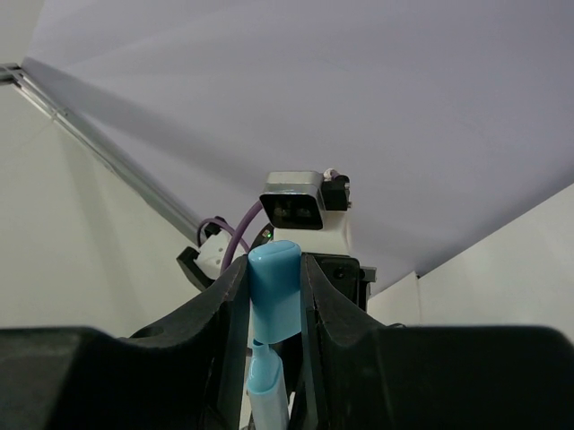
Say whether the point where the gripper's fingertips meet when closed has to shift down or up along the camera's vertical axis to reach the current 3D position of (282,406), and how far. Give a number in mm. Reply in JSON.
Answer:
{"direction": "down", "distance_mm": 74}

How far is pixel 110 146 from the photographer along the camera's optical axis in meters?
0.601

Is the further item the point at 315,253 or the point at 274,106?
the point at 274,106

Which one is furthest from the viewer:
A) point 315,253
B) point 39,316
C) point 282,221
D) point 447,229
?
point 39,316

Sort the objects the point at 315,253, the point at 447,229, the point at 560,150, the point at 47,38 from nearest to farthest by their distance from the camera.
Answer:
the point at 315,253, the point at 47,38, the point at 560,150, the point at 447,229

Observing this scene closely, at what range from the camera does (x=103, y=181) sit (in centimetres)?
64.7

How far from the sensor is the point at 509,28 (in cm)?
52.3

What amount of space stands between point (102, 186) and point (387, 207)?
1.783 ft

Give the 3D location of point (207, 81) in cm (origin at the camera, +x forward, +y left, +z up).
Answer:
(56.4, 12.9, 21.7)

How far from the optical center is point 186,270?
49.9 centimetres

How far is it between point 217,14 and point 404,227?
0.502m

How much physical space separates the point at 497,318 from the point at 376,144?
13.60 inches

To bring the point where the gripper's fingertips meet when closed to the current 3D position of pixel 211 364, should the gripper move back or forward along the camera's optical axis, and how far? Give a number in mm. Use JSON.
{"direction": "back", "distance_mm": 81}

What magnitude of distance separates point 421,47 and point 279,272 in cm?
56.4

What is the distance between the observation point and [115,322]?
84.9cm

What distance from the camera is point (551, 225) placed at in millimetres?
513

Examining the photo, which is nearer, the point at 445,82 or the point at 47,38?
the point at 47,38

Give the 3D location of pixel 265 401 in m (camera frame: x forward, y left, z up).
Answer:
(0.169, 0.011, -0.088)

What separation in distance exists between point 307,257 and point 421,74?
55.4cm

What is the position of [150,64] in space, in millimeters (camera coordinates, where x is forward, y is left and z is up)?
(536, 211, 234)

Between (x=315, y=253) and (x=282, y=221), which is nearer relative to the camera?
(x=315, y=253)

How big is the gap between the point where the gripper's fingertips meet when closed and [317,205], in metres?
0.103

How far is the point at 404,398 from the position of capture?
3.0 centimetres

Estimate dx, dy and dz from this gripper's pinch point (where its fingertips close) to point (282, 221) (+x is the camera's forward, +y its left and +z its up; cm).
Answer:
(12.0, -0.1, 1.6)

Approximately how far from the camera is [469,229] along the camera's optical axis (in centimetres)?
67.5

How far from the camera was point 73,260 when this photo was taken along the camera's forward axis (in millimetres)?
749

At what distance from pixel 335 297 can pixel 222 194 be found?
0.619 m
